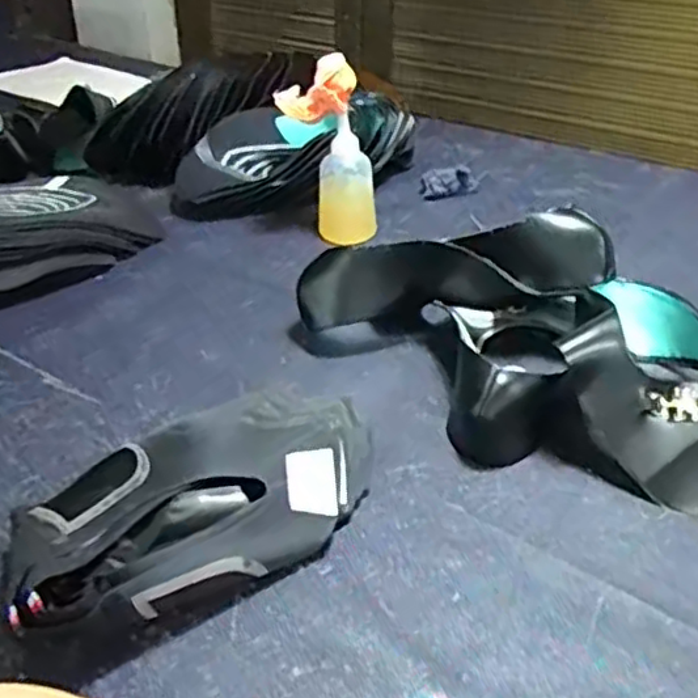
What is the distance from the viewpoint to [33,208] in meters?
0.886

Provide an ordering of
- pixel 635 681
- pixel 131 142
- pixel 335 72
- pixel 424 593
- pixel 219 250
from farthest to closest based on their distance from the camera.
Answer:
pixel 131 142, pixel 219 250, pixel 335 72, pixel 424 593, pixel 635 681

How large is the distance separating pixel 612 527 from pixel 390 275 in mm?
266

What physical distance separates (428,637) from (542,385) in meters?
0.201

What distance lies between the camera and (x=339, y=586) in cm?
49.7

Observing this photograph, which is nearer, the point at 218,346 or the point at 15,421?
the point at 15,421

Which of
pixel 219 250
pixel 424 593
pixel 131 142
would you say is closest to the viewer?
pixel 424 593

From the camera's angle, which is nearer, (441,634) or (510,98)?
(441,634)

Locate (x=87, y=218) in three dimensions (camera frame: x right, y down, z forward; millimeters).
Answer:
(-292, -148, 866)

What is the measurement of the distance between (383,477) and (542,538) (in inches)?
4.52

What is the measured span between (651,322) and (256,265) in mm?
411

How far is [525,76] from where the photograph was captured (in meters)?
2.296

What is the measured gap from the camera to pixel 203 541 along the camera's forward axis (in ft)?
1.530

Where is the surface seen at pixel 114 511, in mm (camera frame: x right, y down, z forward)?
(-143, 96, 498)

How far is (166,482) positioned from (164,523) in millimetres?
30

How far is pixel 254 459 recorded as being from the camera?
0.564 meters

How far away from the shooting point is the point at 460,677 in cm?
44.9

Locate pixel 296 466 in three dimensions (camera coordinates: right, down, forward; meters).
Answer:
(-0.035, 0.076, 0.538)

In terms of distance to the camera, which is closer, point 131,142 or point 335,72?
point 335,72

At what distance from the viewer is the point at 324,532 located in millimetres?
511

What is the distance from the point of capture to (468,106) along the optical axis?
7.771ft

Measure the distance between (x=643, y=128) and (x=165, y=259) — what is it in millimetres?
1832

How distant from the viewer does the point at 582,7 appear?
2163 mm
